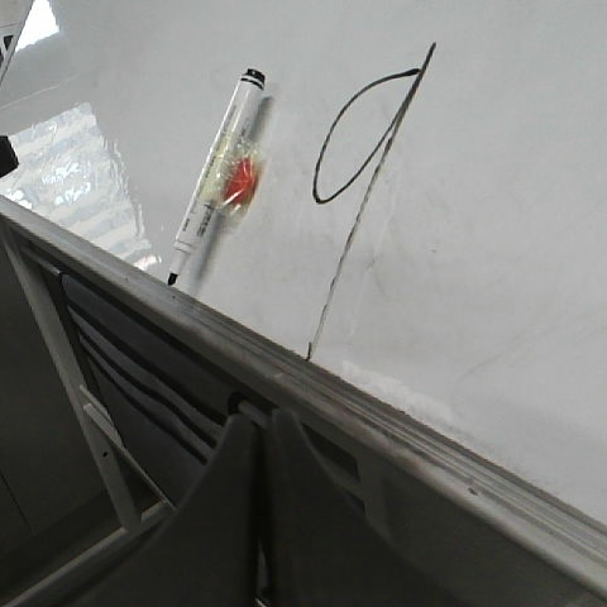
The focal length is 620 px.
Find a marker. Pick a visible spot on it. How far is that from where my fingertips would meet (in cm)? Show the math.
Where the fingertips would meet: pixel (260, 458), depth ≈ 11.7 cm
Marker: pixel (244, 104), depth ≈ 37.4 cm
Forward = object depth - fingertip depth = 37.4 - 11.7 = 25.7 cm
Right of the fingertips ≈ -0.8 cm
Down from the fingertips ≈ -14.4 cm
Distance = √(forward² + right² + down²) = √(25.7² + (-0.8)² + (-14.4)²) = 29.5 cm
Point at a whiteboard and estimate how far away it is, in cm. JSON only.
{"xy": [486, 304], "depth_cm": 24.7}
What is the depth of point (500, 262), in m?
0.248
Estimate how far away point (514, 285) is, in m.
0.242
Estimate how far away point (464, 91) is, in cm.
28.8
